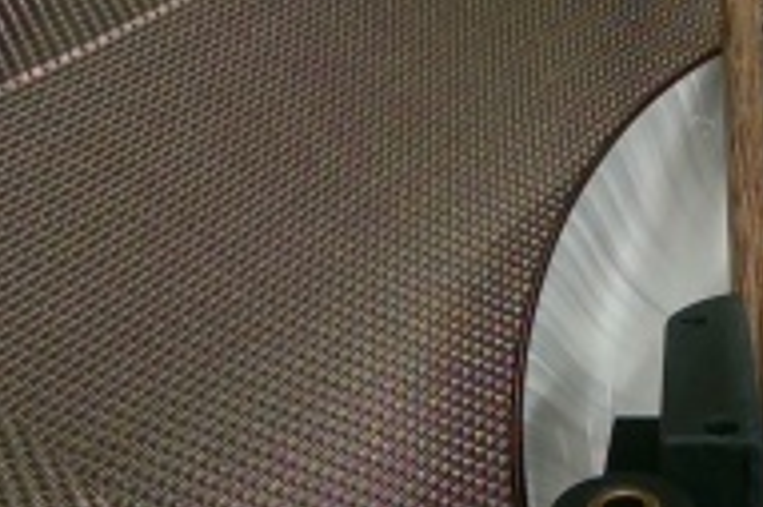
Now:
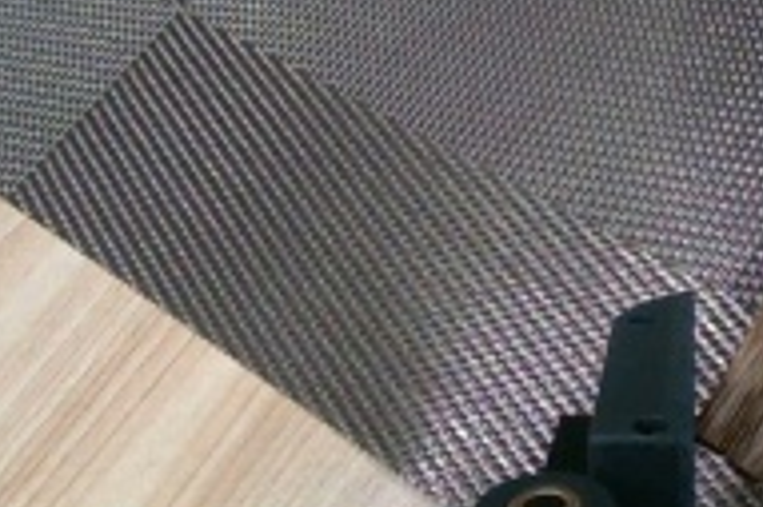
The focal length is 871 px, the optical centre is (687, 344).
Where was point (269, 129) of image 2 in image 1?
out of view
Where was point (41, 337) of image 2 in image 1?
out of view
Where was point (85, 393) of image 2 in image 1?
out of view
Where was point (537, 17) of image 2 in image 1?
[245, 338]
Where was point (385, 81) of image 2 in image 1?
[33, 373]
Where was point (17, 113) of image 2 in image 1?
out of view
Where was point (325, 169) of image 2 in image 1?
out of view
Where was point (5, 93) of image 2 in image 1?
out of view
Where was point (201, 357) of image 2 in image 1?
out of view
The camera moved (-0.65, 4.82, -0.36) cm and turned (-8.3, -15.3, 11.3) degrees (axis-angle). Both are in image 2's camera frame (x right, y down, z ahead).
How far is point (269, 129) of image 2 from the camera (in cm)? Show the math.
Match in image 1: out of view, so can't triangulate
Depth ≈ 16.0 cm
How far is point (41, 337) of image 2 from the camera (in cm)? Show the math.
Match in image 1: out of view, so can't triangulate
Depth ≈ 15.2 cm
